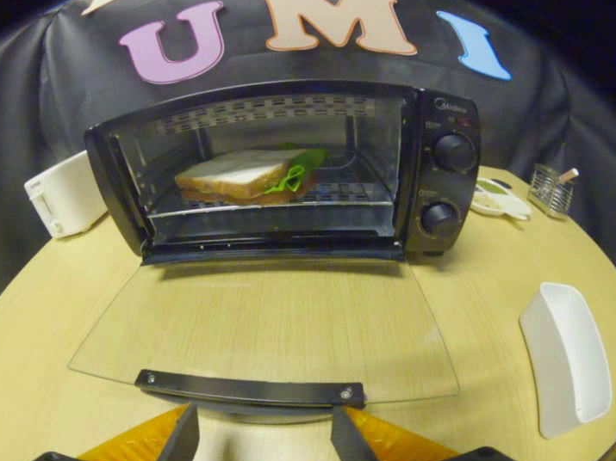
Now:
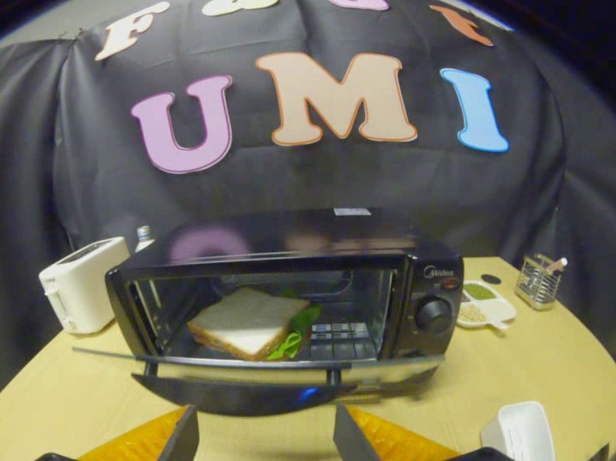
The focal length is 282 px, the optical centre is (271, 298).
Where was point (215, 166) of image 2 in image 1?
[208, 72]
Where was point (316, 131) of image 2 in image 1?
[312, 39]
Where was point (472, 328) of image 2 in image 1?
[488, 215]
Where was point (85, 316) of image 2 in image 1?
[72, 215]
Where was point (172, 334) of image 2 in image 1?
[159, 196]
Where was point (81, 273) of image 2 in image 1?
[68, 170]
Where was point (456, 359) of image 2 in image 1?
[476, 240]
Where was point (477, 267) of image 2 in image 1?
[487, 172]
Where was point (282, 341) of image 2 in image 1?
[282, 175]
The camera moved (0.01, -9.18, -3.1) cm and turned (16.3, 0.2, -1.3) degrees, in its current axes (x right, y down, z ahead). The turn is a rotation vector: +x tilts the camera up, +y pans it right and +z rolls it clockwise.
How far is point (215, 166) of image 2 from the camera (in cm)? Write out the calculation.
Same point in image 1: (208, 72)
Lens distortion: too large to triangulate
Estimated depth ≈ 64.2 cm
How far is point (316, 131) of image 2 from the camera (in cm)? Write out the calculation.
Same point in image 1: (312, 39)
Lens distortion: too large to triangulate
Estimated depth ≈ 55.3 cm
